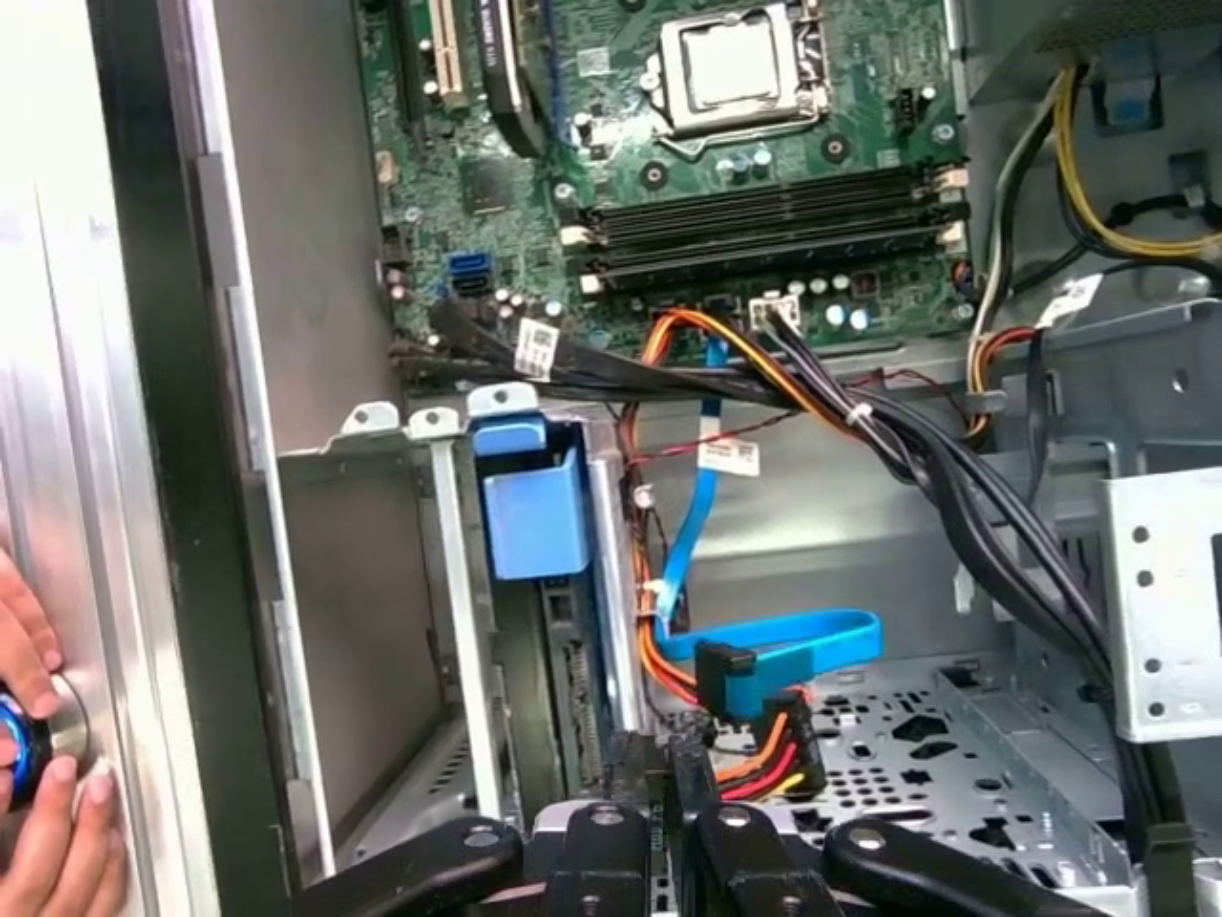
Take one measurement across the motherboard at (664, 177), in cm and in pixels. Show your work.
True size ≈ 23.7 cm
Edge pixels: (377, 177), (965, 177)
Size in pixels = 965 - 377 = 588 px
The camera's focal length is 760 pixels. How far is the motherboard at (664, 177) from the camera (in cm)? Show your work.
Distance = focal length · true size / size in pixels = 760 · 23.7 / 588 = 30.6 cm
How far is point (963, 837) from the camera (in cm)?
21.0
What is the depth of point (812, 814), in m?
0.237
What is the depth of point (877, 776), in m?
0.254
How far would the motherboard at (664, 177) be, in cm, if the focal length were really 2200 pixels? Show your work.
Distance = focal length · true size / size in pixels = 2200 · 23.7 / 588 = 88.7 cm
